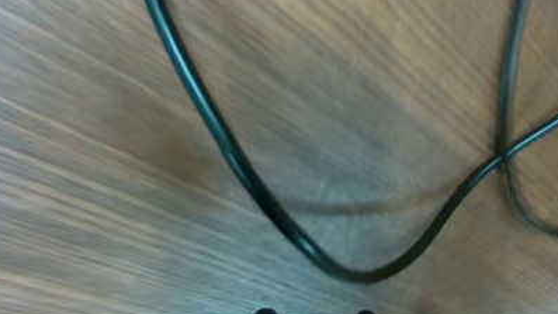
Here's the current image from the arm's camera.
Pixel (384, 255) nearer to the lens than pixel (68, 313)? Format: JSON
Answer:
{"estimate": false}
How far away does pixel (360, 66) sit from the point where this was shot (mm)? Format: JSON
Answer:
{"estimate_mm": 118}
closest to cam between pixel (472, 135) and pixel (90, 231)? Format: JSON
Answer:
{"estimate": "pixel (90, 231)"}
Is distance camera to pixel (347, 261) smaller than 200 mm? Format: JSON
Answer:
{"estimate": true}
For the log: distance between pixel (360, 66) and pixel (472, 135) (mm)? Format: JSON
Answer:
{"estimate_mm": 49}
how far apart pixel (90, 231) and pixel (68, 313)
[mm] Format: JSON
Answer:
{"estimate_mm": 21}
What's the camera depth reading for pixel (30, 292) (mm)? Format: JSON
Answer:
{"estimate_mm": 104}
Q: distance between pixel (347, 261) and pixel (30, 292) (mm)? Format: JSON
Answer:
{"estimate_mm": 82}
